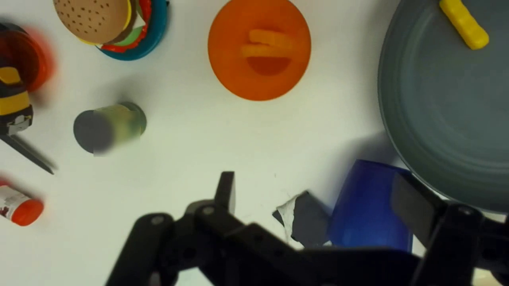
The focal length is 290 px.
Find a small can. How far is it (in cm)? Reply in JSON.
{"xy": [108, 125], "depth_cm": 27.7}
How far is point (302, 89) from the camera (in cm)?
30.0
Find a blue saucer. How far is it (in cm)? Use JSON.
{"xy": [136, 53], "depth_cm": 30.3}
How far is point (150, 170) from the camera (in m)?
0.354
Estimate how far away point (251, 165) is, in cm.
33.2
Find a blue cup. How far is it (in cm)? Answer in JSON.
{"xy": [364, 225], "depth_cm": 26.2}
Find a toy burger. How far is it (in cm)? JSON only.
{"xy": [117, 25], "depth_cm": 25.7}
